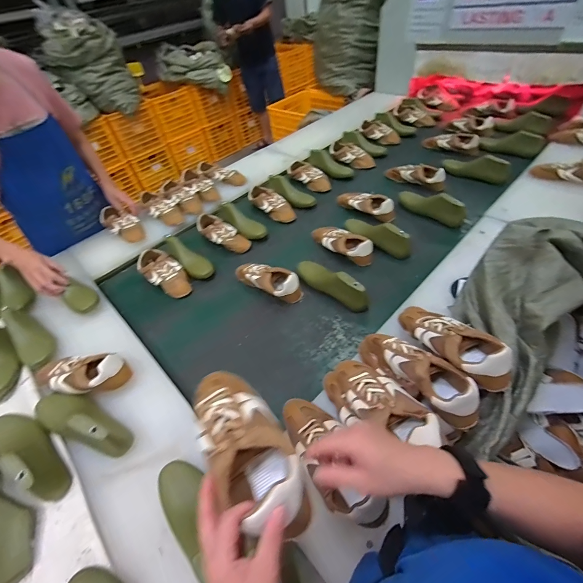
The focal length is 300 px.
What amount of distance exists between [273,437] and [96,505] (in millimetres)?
436

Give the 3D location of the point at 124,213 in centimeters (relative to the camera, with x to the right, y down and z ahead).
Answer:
(-63.0, -29.4, 113.0)

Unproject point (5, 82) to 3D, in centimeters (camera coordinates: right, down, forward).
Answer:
(-80.5, -58.8, 84.2)

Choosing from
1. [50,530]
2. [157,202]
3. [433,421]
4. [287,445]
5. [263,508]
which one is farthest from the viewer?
[157,202]

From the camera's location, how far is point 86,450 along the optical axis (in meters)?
0.620

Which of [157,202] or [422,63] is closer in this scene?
[157,202]

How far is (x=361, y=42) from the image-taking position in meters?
1.870

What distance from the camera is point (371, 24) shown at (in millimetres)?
1793

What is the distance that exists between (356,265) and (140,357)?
669 mm

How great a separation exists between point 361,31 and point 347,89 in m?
0.311

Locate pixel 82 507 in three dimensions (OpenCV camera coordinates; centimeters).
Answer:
(-37.6, 38.8, 53.7)

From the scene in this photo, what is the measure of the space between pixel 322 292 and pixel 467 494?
617 mm

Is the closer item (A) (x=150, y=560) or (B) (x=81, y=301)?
(A) (x=150, y=560)

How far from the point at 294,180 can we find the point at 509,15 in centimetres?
119.1

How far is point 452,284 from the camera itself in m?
0.763

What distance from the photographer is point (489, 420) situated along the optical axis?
0.553m

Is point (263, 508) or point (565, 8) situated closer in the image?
point (263, 508)

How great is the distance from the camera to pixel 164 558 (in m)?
0.489

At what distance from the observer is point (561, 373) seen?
0.670 meters

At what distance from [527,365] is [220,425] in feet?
1.820

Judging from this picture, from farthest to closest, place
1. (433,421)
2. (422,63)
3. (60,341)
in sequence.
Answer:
(422,63), (60,341), (433,421)

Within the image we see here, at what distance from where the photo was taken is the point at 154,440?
0.621 m

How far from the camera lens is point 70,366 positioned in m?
0.695
